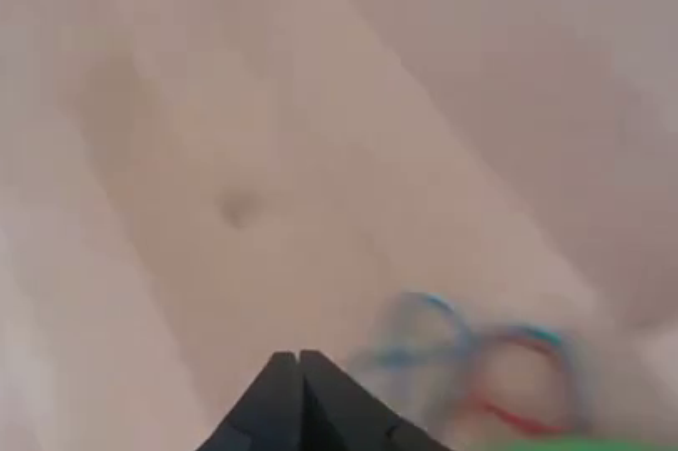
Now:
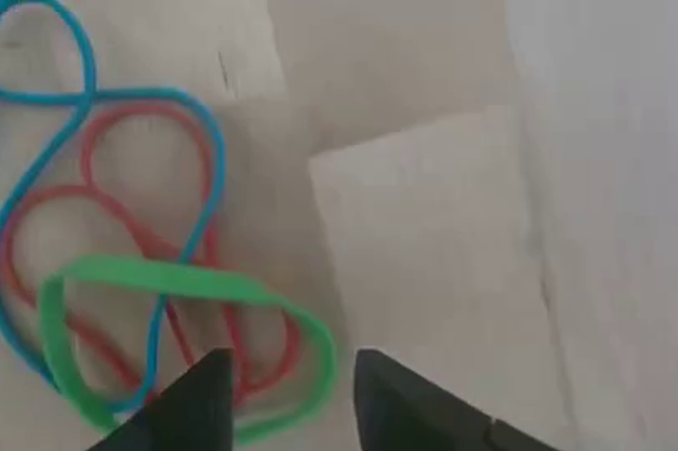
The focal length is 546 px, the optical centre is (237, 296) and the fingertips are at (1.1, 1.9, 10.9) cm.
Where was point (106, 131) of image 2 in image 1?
[482, 365]
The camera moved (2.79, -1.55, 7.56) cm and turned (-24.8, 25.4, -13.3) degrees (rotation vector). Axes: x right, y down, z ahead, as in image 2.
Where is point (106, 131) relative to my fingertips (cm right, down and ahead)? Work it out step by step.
Same point in image 1: (482, 365)
Lens distortion: small
With the camera's turn undone = (482, 365) rotated by (24.8, -25.4, 13.3) degrees = (233, 150)
Shift in x = 233 - 106 = 127 px
Pixels from centre = 233 - 237 = -4 px
Depth = (focal length · move right - pixels from centre · move ahead) / shift = (546 · 2.79 - (-4) · 7.56) / 127 = (1523.34 - (-30.24)) / 127 = 1553.58 / 127 = 12.2 cm
Right of the camera = (x - centre x) · depth / focal length = (106 - 237) · 12.2 / 546 = -2.9 cm
Down from the camera = (y - centre y) · depth / focal length = (131 - 296) · 12.2 / 546 = -3.7 cm
Offset = (right, down, depth) - fingertips = (-2.9, -3.7, 12.2) - (1.1, 1.9, 10.9) = (-4.0, -5.6, 1.3) cm
Would the fingertips close on that exact spot? no
